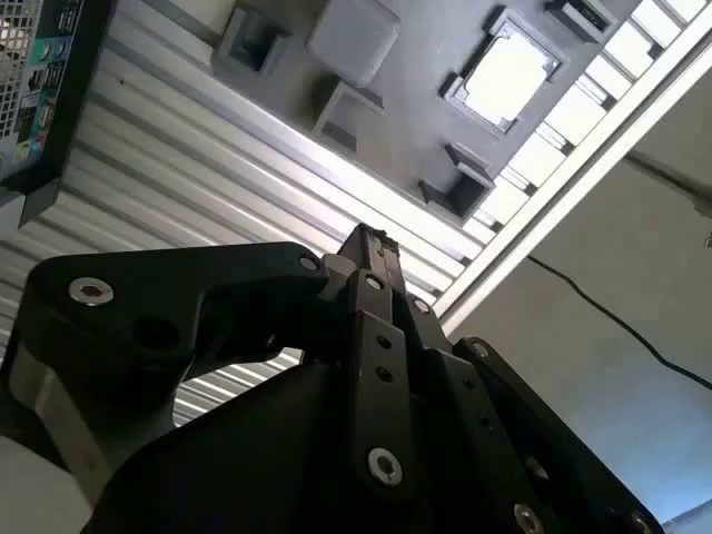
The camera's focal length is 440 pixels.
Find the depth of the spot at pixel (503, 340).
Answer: 1.511m
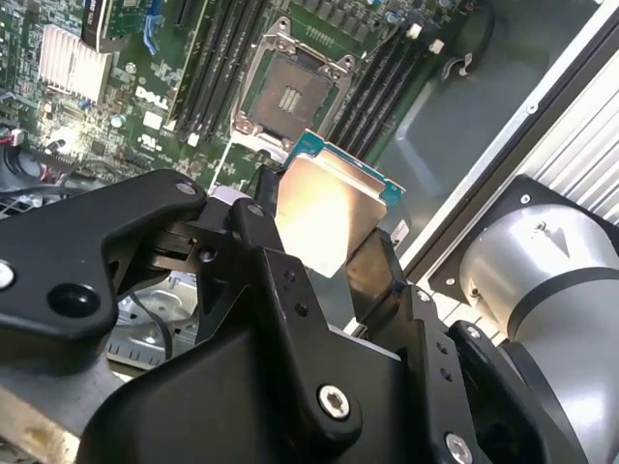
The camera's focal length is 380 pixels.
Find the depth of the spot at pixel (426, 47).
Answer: 0.288m
